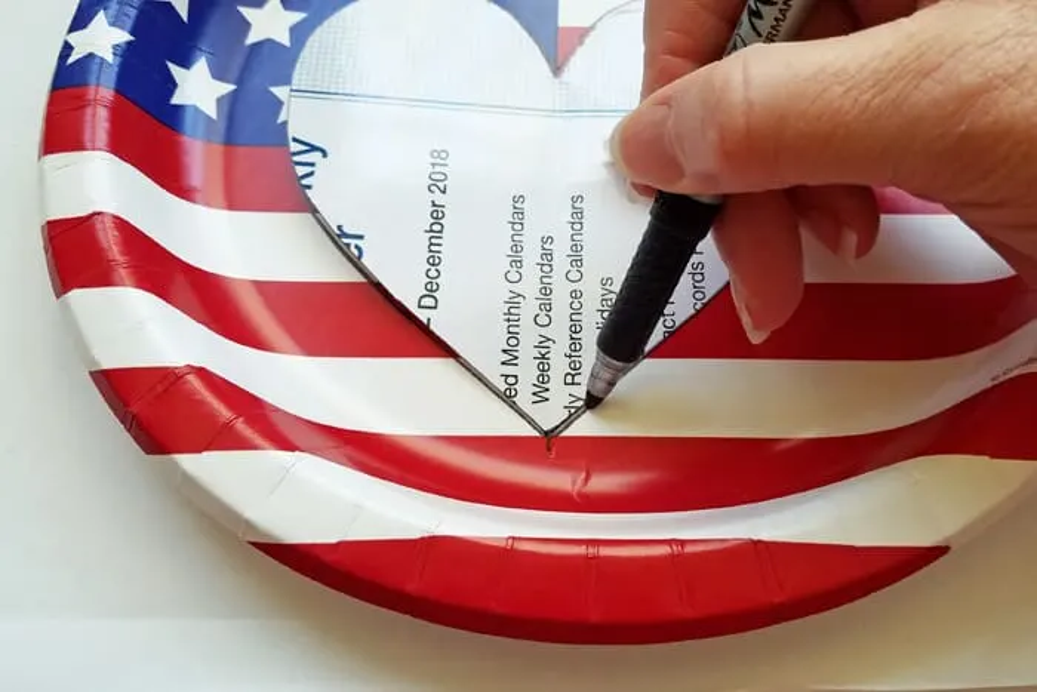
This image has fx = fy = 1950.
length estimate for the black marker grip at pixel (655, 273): 1.3 inches.
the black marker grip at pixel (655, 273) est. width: 0.4 inches.
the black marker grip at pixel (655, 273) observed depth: 14.2 inches.
